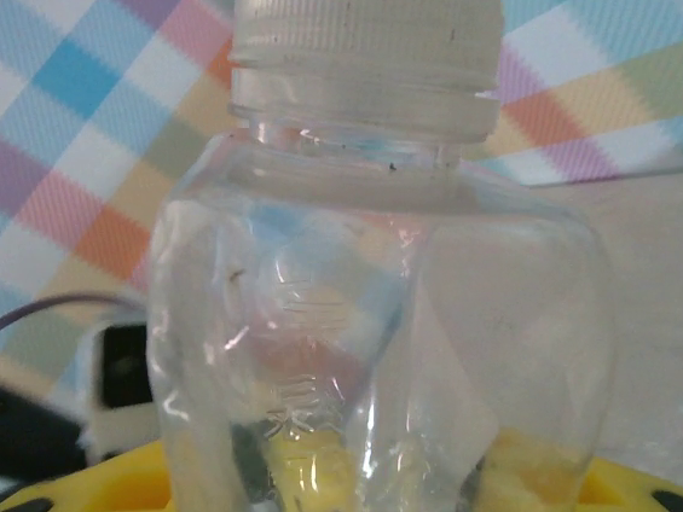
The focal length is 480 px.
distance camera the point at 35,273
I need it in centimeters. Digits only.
67.7

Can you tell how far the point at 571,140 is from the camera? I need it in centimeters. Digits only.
62.6

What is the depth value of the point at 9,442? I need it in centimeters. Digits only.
24.1

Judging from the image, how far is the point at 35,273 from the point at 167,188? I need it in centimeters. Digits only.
22.3

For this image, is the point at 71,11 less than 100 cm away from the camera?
Yep

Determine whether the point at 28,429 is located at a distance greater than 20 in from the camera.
Nope

